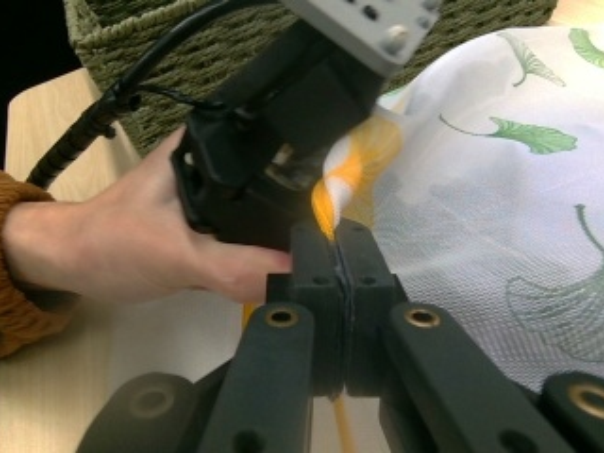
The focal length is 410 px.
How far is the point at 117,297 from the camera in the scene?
164 mm

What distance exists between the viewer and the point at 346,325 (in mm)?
81

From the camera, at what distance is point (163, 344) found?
0.754 feet

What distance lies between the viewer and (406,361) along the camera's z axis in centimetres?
6.3

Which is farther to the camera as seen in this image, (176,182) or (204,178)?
(176,182)

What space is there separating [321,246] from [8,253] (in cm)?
15.8

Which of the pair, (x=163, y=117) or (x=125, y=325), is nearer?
(x=125, y=325)

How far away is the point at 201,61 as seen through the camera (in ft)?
0.843

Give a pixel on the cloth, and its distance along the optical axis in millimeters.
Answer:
(344, 174), 132 millimeters

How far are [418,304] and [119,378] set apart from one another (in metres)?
0.202

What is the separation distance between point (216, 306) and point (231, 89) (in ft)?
0.479

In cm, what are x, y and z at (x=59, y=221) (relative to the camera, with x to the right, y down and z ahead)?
(-10.1, -0.2, 16.7)

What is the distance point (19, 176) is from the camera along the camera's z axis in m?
0.358

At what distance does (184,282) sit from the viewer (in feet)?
0.483

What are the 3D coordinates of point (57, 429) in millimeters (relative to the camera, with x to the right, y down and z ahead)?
(-128, 106, 210)

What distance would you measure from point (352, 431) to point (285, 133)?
138 millimetres

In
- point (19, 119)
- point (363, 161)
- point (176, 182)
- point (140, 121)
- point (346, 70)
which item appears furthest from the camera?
point (19, 119)

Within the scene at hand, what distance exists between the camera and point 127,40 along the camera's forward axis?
0.757 feet
